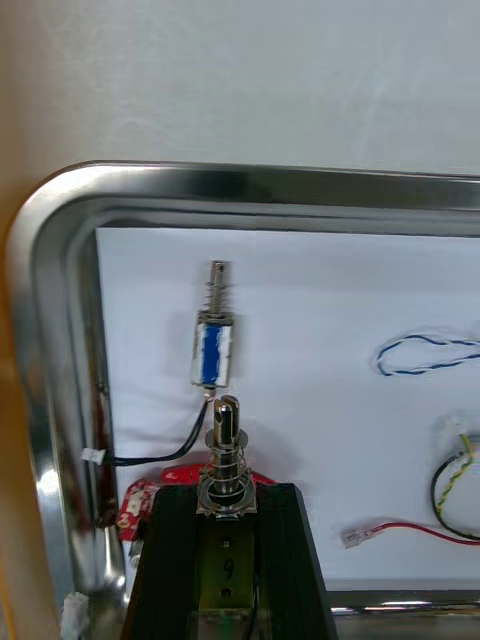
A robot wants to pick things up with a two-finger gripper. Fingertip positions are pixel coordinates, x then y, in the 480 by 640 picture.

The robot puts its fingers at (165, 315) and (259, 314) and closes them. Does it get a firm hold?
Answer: Yes

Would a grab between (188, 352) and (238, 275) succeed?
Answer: No

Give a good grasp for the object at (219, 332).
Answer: [[168, 330], [257, 339]]

